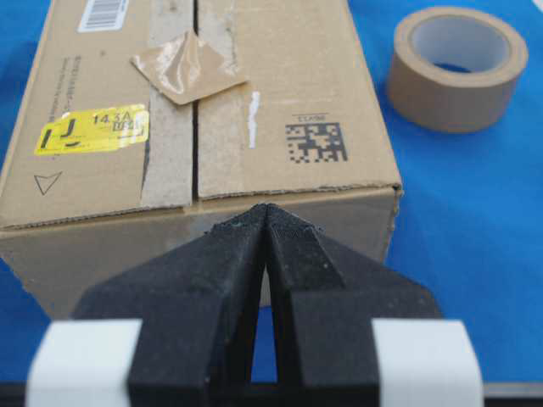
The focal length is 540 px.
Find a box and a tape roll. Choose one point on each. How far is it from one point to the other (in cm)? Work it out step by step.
Box: pixel (294, 139), depth ≈ 28.3 cm
Tape roll: pixel (442, 99), depth ≈ 42.3 cm
Offset in the image plane ≈ 13.3 cm
Depth offset = 42.3 - 28.3 = 14.0 cm
Total distance = √(offset in the image plane² + depth offset²) = √(13.3² + 14.0²) = 19.3 cm
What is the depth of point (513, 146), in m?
0.434
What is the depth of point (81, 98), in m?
0.313
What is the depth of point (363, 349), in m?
0.064
